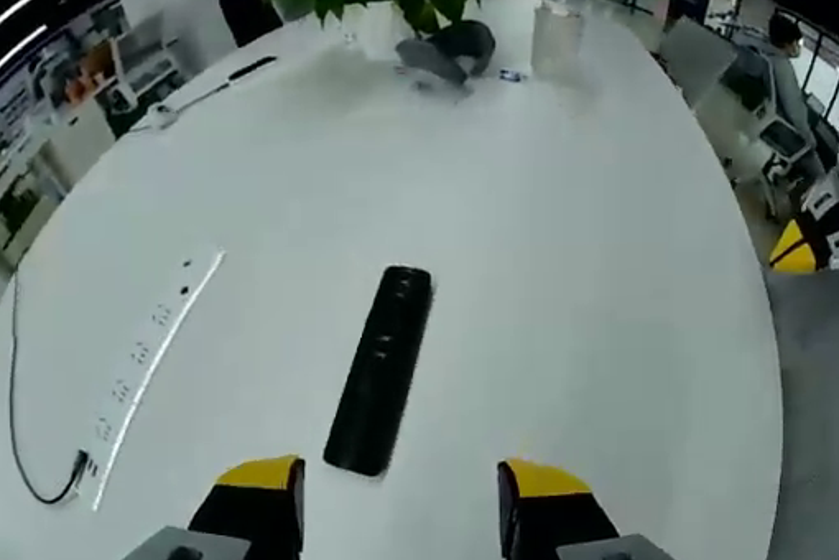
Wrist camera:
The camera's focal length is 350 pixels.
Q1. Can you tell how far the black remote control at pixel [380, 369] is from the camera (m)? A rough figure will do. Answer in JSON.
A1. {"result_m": 0.22}

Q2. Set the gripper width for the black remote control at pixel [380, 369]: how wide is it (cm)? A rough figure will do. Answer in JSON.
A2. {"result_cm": 4}

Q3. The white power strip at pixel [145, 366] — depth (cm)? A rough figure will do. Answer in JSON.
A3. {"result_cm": 25}

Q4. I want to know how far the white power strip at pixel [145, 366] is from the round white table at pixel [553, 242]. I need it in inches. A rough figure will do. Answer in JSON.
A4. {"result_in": 15}

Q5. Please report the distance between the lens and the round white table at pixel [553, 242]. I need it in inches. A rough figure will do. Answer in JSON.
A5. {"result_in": 11}

